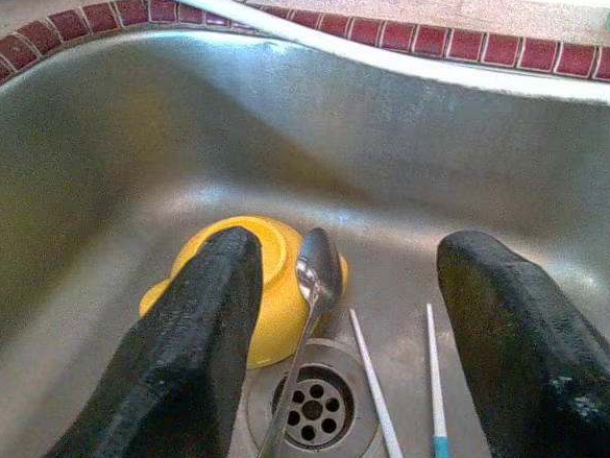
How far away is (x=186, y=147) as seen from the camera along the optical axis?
320 millimetres

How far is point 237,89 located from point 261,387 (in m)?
0.195

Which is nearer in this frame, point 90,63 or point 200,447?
point 200,447

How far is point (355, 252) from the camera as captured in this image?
0.313 metres

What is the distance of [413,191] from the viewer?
0.290 m

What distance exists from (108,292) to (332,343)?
6.46 inches

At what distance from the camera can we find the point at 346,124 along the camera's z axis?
27.1 centimetres

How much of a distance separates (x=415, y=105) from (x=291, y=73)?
0.258 ft

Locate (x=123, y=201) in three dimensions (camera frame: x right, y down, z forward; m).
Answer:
(-0.139, -0.021, 0.316)

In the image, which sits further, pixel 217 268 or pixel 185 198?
pixel 185 198

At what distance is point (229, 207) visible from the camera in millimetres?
339

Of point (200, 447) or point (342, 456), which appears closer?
point (200, 447)

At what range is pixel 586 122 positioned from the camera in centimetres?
21.3

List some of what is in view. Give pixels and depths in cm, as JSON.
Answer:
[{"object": "metal spoon", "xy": [319, 269], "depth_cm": 27.7}, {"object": "drain", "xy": [315, 408], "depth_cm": 25.2}]

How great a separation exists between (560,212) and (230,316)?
0.834 ft

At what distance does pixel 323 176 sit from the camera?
12.26 inches

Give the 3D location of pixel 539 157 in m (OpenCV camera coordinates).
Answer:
(0.135, -0.042, 0.235)

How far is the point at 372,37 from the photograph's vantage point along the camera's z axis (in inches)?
9.62
